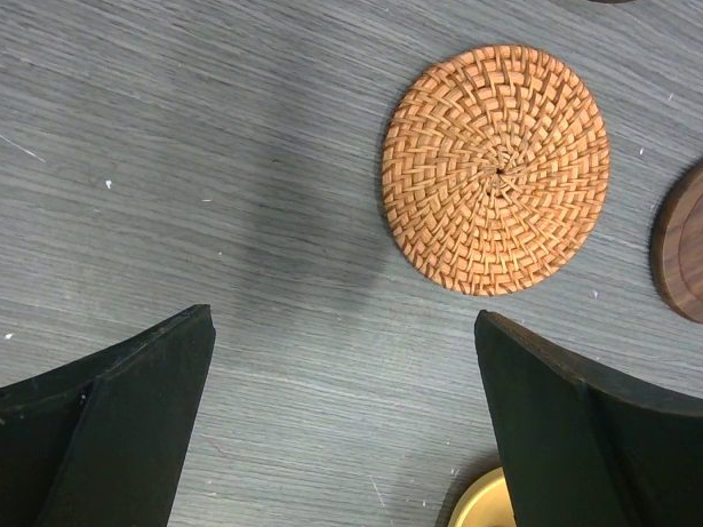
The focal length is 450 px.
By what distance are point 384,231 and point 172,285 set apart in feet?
0.300

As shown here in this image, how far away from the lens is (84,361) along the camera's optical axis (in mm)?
94

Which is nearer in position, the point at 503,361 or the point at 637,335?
the point at 503,361

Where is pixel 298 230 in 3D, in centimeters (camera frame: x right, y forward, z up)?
(-2.2, 18.7, 1.4)

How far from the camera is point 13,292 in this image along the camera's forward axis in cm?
17.2

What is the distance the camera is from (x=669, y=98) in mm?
207

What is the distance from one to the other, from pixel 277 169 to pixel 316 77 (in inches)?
1.55

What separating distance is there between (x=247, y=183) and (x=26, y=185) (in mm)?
81

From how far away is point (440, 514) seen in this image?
231 mm

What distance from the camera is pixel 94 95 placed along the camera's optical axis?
0.536 ft

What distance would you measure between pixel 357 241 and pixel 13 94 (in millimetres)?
138

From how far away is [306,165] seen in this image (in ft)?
0.599

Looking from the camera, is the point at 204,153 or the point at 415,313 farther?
the point at 415,313

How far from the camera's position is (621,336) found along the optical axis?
0.229m

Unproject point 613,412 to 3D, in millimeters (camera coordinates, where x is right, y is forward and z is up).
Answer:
(43, 73, -24)

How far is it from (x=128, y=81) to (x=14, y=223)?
6.9 cm

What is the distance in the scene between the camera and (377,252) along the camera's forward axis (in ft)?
0.642

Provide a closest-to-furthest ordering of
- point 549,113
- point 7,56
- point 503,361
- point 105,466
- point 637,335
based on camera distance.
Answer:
point 105,466
point 503,361
point 7,56
point 549,113
point 637,335

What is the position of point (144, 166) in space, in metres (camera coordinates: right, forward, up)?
(-0.080, 0.171, 0.037)

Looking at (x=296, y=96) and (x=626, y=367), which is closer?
(x=296, y=96)

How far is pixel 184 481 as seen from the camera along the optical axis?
201 mm

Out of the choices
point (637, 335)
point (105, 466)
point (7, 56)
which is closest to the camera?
point (105, 466)

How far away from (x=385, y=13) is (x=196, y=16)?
7.3 centimetres
